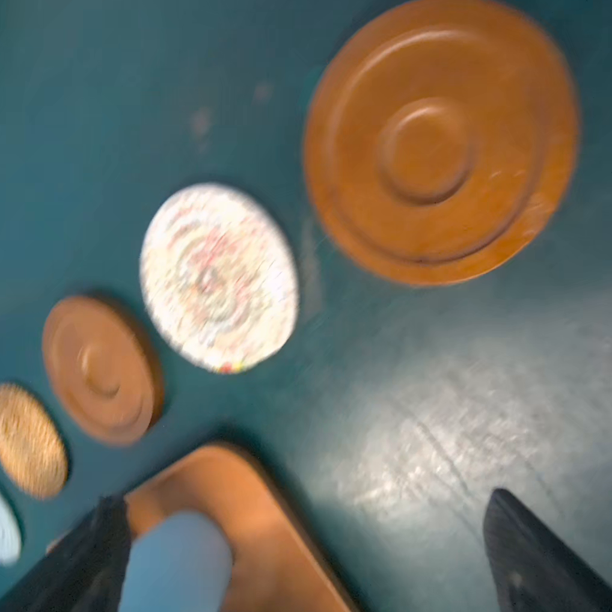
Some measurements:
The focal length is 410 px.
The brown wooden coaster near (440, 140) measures 4.4 inches across.
